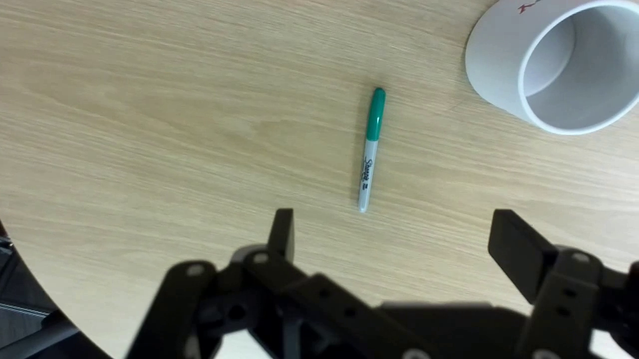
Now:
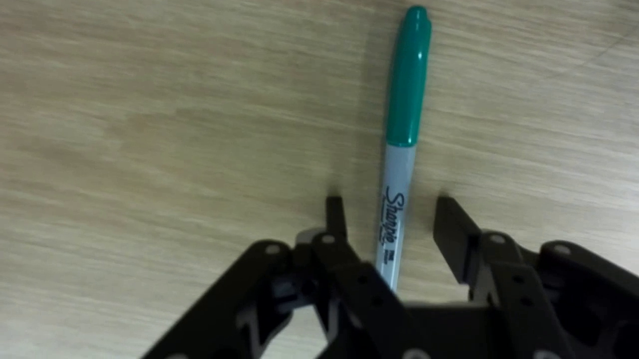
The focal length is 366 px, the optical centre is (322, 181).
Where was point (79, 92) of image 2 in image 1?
[244, 111]
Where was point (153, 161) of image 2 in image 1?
[268, 140]
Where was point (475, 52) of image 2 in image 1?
[403, 104]
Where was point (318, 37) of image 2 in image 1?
[341, 95]
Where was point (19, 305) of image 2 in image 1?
[199, 200]
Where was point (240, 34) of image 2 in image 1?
[310, 93]
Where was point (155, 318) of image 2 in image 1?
[258, 211]
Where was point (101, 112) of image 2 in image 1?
[251, 119]
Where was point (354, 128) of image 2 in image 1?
[353, 131]
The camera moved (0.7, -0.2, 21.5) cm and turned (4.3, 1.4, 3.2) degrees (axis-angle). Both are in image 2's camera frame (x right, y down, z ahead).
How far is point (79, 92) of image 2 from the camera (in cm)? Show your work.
Match in image 1: (244, 111)
Lens distortion: small
Without the rotation = (244, 111) rotated by (-4.3, -1.4, -3.2) degrees = (233, 143)
Disparity in x = 233 − 79 = 154 px
Pixels from centre = 233 − 322 = -89 px
Depth = (focal length × move right − pixels from centre × move ahead) ÷ disparity = (366 × 0.7 − (-89) × 21.5) ÷ 154 = (256.2 − (-1913.5)) ÷ 154 = 2169.7 ÷ 154 = 14.1 cm
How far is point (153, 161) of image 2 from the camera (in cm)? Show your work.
Match in image 1: (268, 140)
Lens distortion: small
Without the rotation = (268, 140) rotated by (-4.3, -1.4, -3.2) degrees = (258, 171)
Disparity in x = 258 − 153 = 105 px
Pixels from centre = 258 − 322 = -64 px
Depth = (focal length × move right − pixels from centre × move ahead) ÷ disparity = (366 × 0.7 − (-64) × 21.5) ÷ 105 = (256.2 − (-1376)) ÷ 105 = 1632.2 ÷ 105 = 15.5 cm
